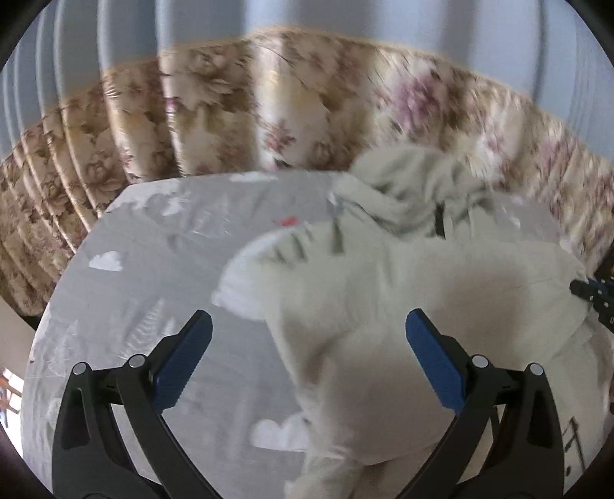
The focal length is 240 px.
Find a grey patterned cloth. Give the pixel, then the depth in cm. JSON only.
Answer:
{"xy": [146, 276], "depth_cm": 23.1}

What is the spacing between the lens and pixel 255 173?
392mm

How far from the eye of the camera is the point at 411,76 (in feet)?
1.026

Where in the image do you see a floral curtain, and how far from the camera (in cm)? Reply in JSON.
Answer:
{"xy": [230, 114], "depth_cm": 41.5}

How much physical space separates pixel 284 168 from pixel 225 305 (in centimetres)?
27.4

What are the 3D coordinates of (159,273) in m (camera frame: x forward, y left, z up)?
(0.235, 0.171, -0.031)

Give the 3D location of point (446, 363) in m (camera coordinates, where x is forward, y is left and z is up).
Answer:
(0.068, -0.051, -0.043)

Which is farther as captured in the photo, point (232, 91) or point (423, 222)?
point (232, 91)

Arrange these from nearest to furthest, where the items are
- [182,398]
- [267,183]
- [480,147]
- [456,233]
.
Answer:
[182,398]
[456,233]
[267,183]
[480,147]

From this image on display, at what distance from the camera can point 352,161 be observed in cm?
51.2

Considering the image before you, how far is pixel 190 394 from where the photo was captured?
0.493 ft

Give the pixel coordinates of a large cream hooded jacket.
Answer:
(403, 299)

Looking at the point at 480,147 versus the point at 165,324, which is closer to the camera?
the point at 165,324

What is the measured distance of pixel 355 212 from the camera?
10.65 inches

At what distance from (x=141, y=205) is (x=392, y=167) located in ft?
1.331

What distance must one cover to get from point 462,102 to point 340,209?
0.423 meters

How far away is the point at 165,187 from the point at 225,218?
0.179 m

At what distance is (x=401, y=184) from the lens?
28.4 centimetres

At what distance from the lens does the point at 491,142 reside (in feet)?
1.276

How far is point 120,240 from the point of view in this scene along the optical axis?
0.897 feet
